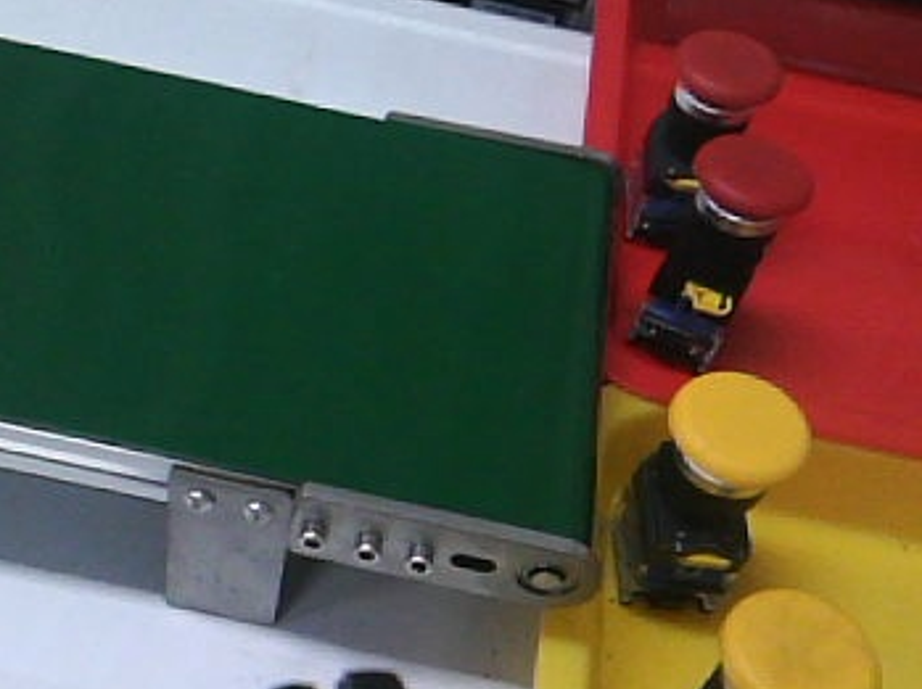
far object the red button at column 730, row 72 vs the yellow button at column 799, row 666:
The red button
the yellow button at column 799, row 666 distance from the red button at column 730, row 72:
9 inches
